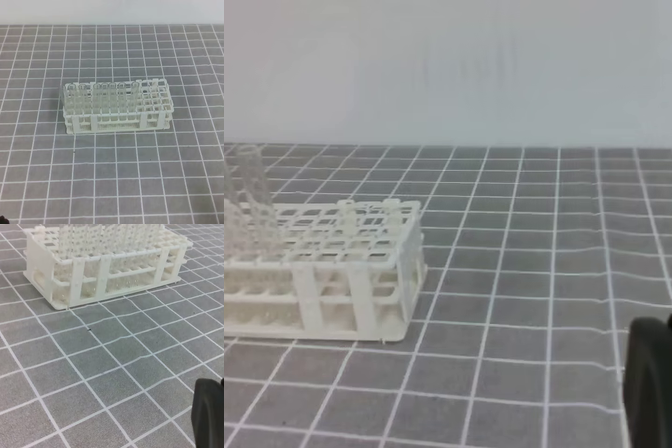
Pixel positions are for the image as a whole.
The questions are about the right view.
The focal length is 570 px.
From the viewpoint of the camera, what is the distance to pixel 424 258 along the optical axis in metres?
0.53

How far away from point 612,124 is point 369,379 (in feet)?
1.67

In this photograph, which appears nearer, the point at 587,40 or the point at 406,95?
the point at 587,40

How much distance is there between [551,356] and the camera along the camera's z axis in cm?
40.0

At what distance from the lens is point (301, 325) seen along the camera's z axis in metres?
0.43

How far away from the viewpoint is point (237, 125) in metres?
0.89

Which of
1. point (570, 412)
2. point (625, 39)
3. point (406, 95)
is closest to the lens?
point (570, 412)

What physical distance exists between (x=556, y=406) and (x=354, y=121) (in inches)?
23.16

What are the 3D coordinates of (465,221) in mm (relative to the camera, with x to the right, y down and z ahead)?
(18, -2, 595)

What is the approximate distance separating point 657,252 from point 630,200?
11.1cm

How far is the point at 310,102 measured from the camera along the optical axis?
33.13 inches

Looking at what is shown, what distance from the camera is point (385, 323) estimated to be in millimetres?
422

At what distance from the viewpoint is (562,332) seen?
42.3 centimetres

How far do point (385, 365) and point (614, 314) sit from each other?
7.11 inches

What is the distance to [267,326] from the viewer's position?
437mm

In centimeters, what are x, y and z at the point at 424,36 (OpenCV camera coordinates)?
(-3.1, -24.5, 75.5)

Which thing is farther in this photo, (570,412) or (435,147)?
(435,147)

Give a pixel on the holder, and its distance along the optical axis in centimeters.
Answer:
(363, 281), 39.9 centimeters
